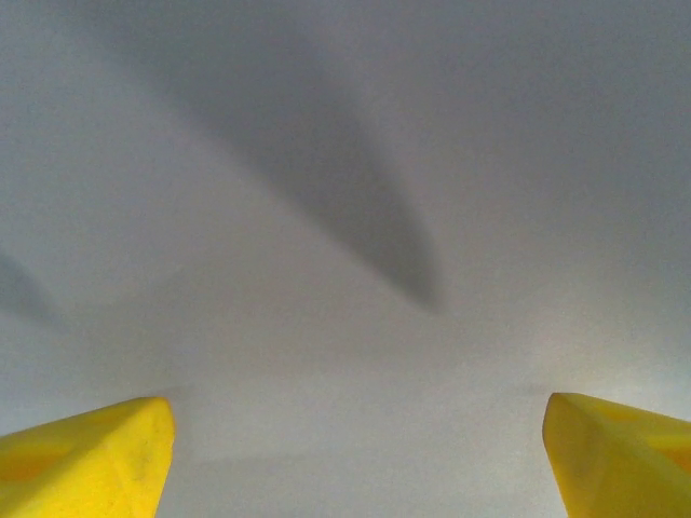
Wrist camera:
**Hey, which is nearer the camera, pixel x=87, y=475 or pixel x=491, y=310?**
pixel x=87, y=475

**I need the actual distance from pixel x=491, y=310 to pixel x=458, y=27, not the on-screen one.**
5.6 centimeters

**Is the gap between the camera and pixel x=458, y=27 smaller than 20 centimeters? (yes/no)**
yes

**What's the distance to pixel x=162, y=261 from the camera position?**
8.8 centimeters

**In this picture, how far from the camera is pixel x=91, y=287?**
9.1 centimeters

